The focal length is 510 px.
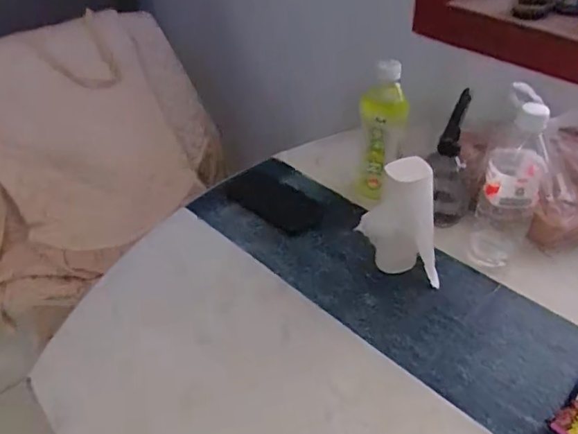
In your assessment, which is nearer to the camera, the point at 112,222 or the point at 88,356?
the point at 88,356

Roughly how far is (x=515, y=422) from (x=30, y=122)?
3.890 feet

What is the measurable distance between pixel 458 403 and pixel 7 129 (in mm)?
1137

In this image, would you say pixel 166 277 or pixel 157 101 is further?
pixel 157 101

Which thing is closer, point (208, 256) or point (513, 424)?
point (513, 424)

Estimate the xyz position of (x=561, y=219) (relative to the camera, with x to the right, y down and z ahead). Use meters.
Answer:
(0.367, 0.003, 0.687)

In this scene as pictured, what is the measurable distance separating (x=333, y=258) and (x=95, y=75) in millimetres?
821

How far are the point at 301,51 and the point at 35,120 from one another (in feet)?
2.169

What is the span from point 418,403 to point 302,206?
379 mm

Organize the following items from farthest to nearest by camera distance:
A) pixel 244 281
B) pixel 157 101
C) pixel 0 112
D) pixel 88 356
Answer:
pixel 157 101 → pixel 0 112 → pixel 244 281 → pixel 88 356

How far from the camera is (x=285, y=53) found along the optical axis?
1.213 m

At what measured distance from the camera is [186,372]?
61.5 centimetres

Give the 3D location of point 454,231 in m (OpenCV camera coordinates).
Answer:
(0.242, 0.021, 0.747)

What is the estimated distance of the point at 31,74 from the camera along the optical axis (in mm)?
1191

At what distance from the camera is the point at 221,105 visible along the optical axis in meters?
1.372

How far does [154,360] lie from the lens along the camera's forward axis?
0.626 m

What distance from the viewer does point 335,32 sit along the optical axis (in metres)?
1.220

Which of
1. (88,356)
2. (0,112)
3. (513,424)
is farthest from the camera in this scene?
(0,112)

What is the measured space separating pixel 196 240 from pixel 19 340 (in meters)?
1.770

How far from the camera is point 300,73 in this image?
50.80 inches

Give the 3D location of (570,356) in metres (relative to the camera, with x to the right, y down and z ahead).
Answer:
(0.328, 0.163, 0.594)

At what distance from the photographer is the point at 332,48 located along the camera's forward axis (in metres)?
1.282

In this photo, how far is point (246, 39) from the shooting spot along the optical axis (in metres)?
1.139
